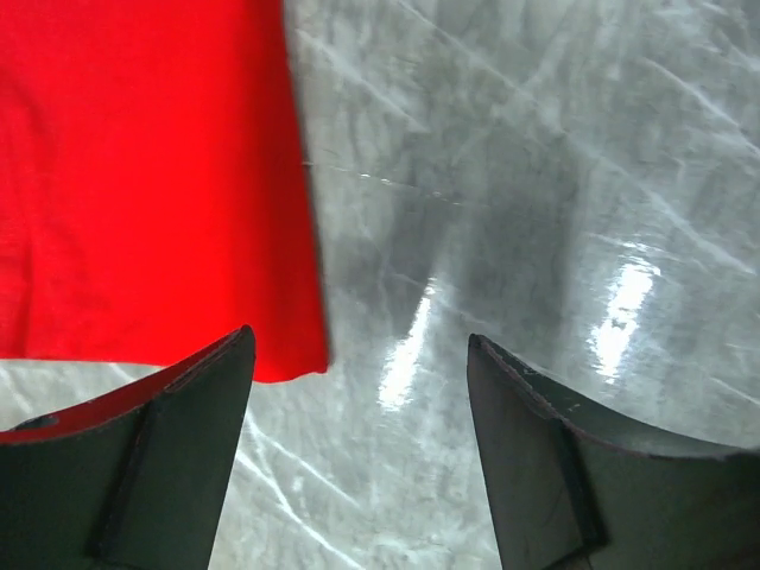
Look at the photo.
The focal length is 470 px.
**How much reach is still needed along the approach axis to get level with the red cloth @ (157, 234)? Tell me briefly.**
Estimated 6.7 centimetres.

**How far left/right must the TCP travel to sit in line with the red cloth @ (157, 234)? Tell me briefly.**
About 9.3 centimetres left.

